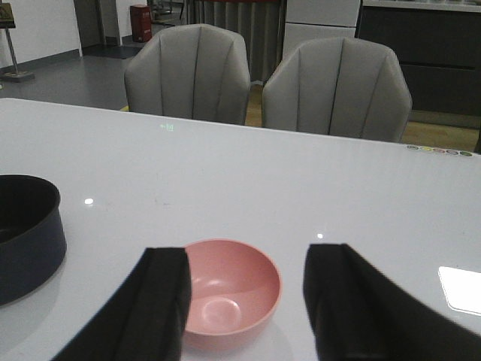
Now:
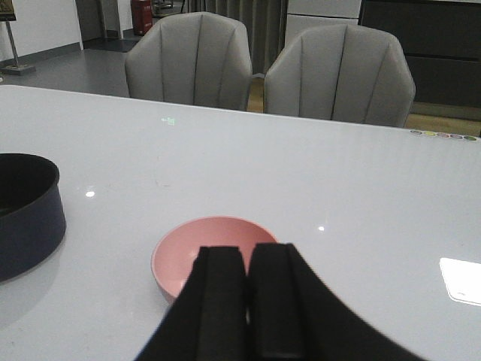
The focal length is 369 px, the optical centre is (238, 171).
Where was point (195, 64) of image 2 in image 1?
[194, 75]
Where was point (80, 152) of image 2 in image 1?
[79, 168]
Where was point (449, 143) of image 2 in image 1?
[445, 159]
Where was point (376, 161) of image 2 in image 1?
[373, 177]
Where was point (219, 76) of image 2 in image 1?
[217, 87]
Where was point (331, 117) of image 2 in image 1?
[329, 129]
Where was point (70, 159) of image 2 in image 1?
[70, 176]
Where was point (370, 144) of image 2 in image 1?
[367, 160]
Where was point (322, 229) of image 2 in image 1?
hidden
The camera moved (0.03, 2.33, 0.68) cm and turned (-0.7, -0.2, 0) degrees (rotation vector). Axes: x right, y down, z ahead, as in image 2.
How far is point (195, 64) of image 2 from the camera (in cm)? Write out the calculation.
In image 1: (194, 75)
Lens distortion: small
With the camera's turn undone = (194, 75) rotated by (0.7, 0.2, 0) degrees = (195, 70)
Disparity in y = 70 - 64 = 6 px, too small to triangulate
Depth by eye ~ 137.0 cm
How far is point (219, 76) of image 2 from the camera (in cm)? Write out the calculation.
In image 1: (217, 87)
Lens distortion: small
With the camera's turn undone = (217, 87) rotated by (0.7, 0.2, 0) degrees = (218, 82)
Disparity in y = 82 - 76 = 6 px, too small to triangulate
Depth by eye ~ 132.7 cm
